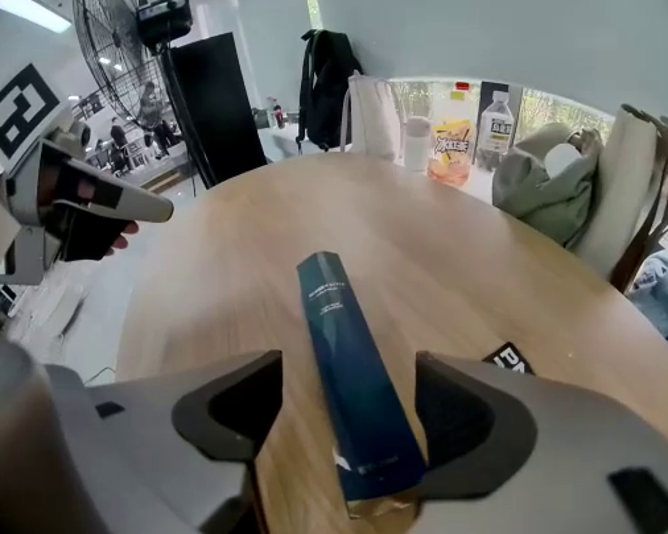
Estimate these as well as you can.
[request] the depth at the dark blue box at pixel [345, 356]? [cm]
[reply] 11.7 cm from the camera.
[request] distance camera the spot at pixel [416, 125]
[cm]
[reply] 38.5 cm, roughly.
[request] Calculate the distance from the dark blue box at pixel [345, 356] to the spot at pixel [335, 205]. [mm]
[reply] Looks like 209 mm.
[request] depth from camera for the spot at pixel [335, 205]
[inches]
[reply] Roughly 10.7 in from the viewpoint.
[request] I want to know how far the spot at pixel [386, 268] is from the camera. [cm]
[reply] 17.7 cm, roughly.
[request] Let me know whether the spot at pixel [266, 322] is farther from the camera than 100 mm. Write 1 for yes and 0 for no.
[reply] 1
